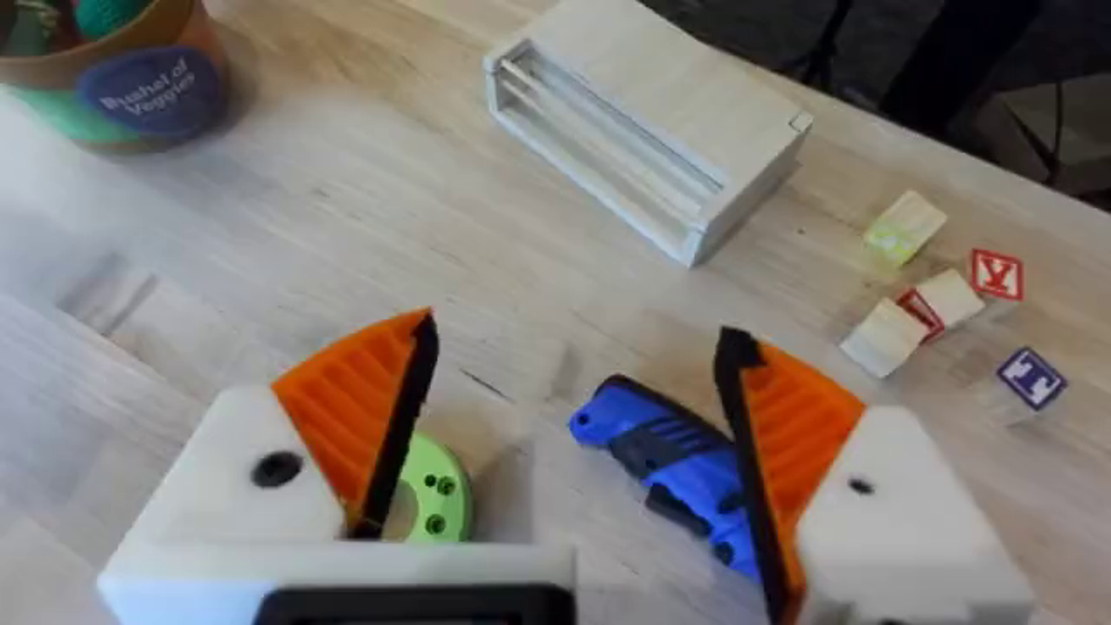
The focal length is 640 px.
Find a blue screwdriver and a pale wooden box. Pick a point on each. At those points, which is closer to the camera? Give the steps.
Blue screwdriver: pixel (676, 467), depth ≈ 31.4 cm
Pale wooden box: pixel (643, 120), depth ≈ 39.1 cm
Comparison: 31.4 < 39.1
Answer: blue screwdriver
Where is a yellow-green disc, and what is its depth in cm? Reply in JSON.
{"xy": [426, 495], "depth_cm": 32.3}
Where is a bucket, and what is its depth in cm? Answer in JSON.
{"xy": [113, 63], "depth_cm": 36.0}
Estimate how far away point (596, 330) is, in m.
0.39
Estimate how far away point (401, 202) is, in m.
0.42
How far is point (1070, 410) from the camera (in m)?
0.37
